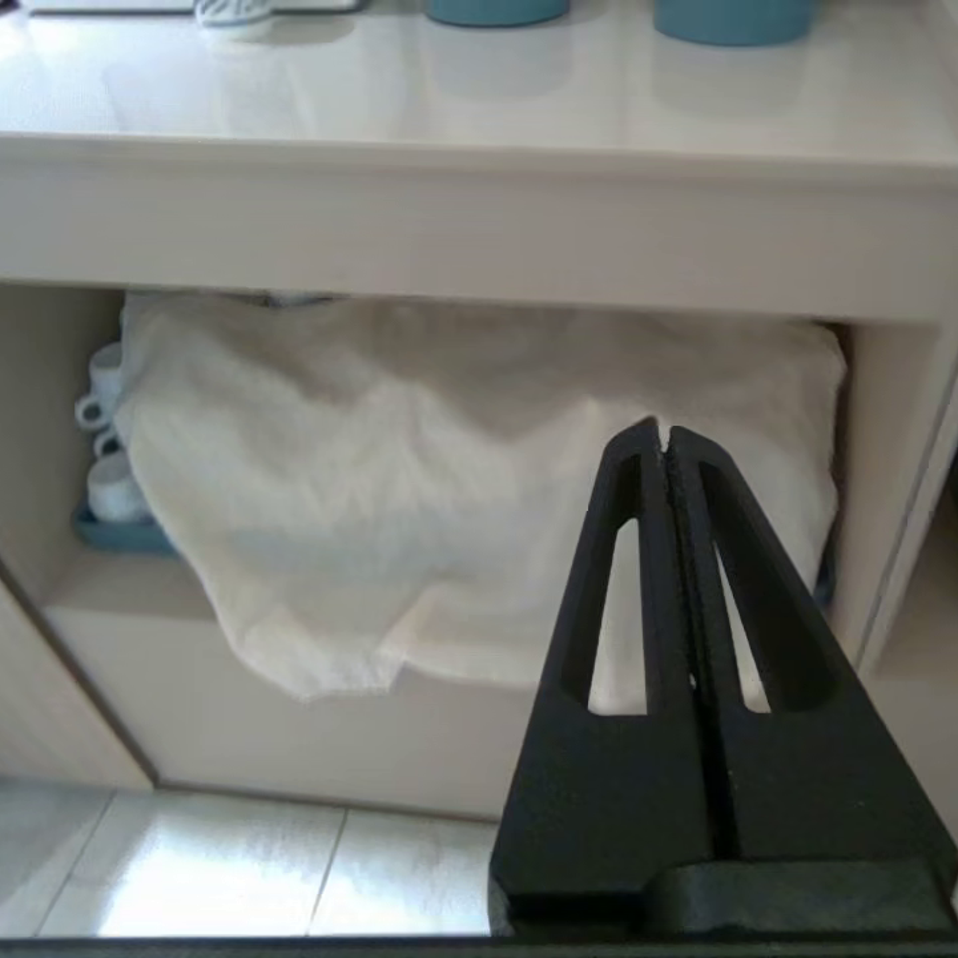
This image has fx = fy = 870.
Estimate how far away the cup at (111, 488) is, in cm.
92.1
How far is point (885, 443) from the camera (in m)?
0.686
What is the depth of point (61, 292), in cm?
88.7
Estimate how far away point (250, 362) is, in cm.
86.0
